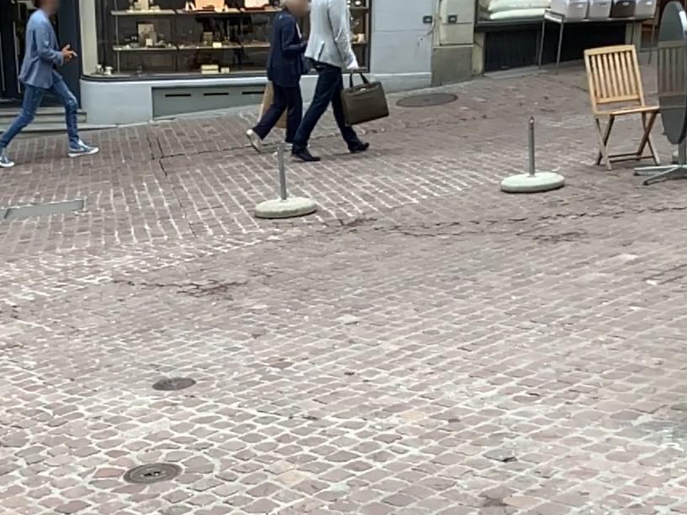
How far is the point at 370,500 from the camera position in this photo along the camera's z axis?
4.04 m

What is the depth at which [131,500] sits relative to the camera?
13.9 ft

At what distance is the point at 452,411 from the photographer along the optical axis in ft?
15.8

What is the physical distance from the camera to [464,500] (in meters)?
3.96
